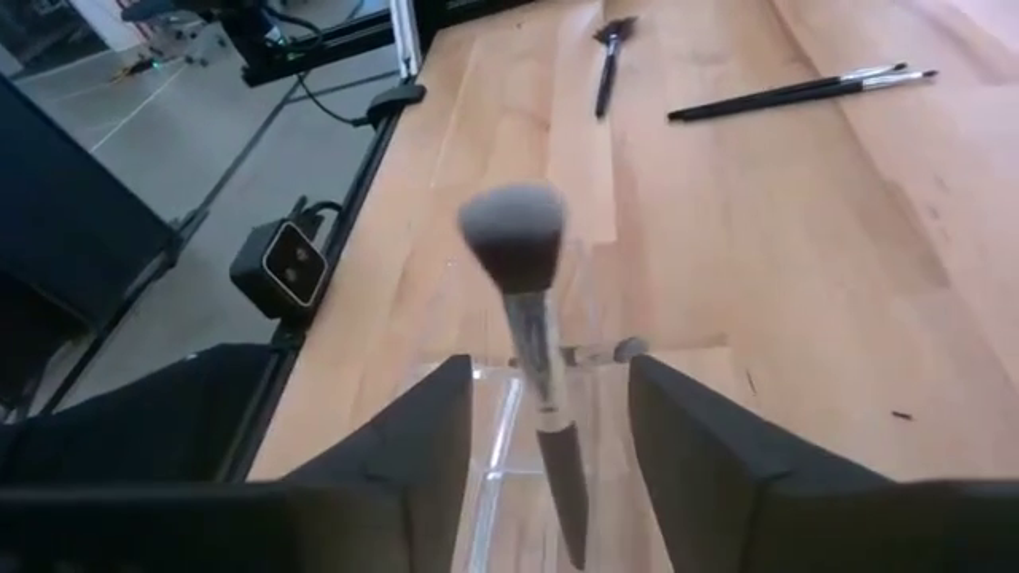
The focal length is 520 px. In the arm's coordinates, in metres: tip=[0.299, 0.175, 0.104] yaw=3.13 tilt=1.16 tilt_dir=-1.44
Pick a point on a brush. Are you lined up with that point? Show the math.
Brush: at (616, 31)
Spot straight below the gripper: (635, 553)
Gap right in the image ≈ 0.061 m, after correcting for the viewing angle (in raw pixels, the point is left of the landing spot)
Gap up in the image ≈ 0.434 m
Image right, in the arm's axes = (cos(yaw), sin(yaw)) = (cos(3.13), sin(3.13)) = (-1.000, 0.012)
Image up, in the arm's axes = (-sin(yaw), cos(yaw)) = (-0.012, -1.000)
Move = gap right * image right + gap up * image up = 0.061 * (-1.000, 0.012) + 0.434 * (-0.012, -1.000) = (-0.066, -0.433) m
New position = tip + move = (0.299, 0.175) + (-0.066, -0.433) = (0.233, -0.258) m
Distance to move = sqrt((-0.066)^2 + (-0.433)^2) = 0.438 m
Lined up (within 0.02 m)? 0.438 >= 0.02, so no
